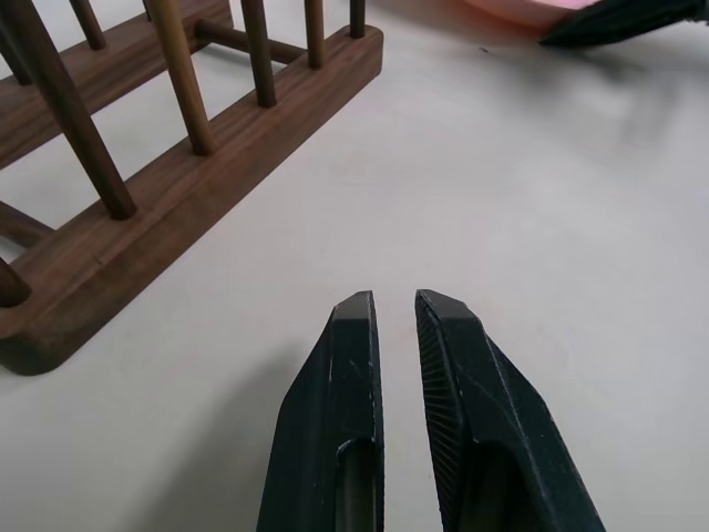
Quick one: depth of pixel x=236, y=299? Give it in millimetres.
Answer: 146mm
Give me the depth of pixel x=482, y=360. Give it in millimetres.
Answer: 71mm
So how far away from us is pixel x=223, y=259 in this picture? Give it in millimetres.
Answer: 157mm
